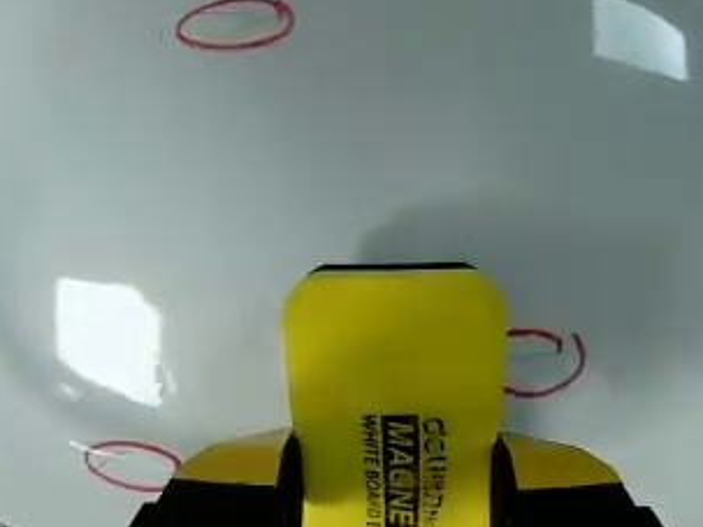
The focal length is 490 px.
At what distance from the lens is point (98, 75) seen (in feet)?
0.50

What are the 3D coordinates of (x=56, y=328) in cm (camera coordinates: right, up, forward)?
(-11.0, -2.6, 15.8)

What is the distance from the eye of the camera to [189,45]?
0.496 ft

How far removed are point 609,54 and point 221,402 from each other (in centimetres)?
18.7

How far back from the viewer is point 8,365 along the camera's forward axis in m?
0.16

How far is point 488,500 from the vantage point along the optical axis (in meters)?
0.10

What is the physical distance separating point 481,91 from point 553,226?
0.05 meters

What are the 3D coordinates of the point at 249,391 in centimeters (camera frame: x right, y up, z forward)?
(-3.5, -4.3, 15.9)

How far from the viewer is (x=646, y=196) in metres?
0.15

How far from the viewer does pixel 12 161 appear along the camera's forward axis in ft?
0.51

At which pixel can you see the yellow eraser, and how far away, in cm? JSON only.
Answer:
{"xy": [390, 386], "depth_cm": 9.7}

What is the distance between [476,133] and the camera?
15.3 cm

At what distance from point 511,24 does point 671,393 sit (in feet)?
0.51

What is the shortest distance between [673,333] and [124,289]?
0.665 feet

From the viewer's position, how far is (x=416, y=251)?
0.16 metres
